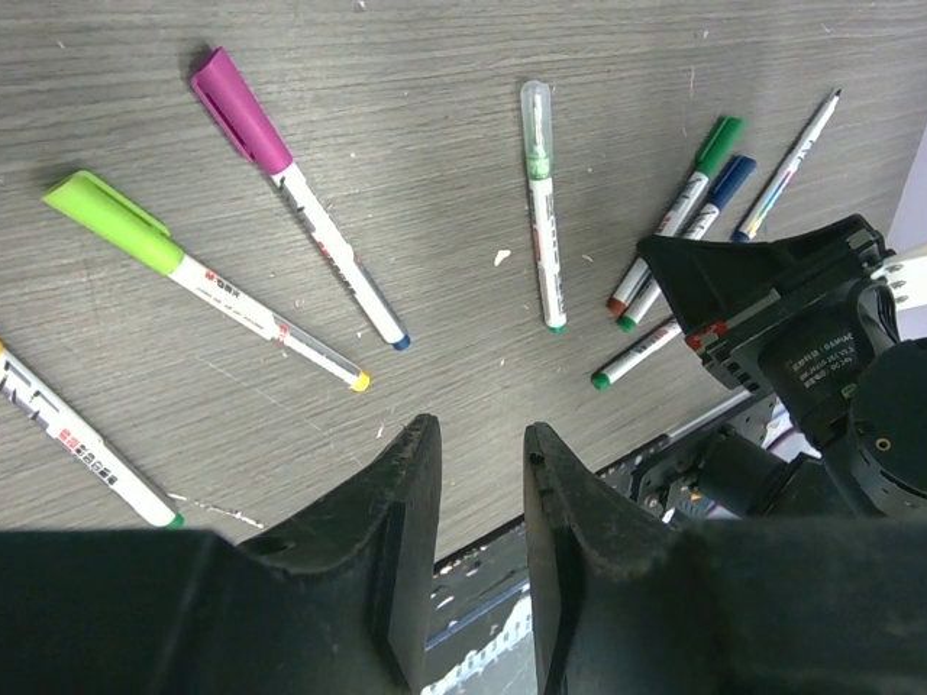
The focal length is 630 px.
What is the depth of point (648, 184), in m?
0.364
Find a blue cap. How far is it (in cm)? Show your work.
Position in the image: (739, 170)
Endpoints: (711, 205), (748, 156)
Apparent span = √((748 - 711)² + (205 - 156)²) = 61 px
Real span ≈ 3.9 cm
Distance from the camera = focal length · real span / apparent span = 630 · 3.9 / 61 = 40.3 cm
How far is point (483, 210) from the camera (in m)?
0.297
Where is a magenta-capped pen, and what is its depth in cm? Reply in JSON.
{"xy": [219, 86], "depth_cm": 19.6}
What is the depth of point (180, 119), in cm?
20.2
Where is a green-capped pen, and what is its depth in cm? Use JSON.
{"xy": [81, 196], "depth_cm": 18.5}
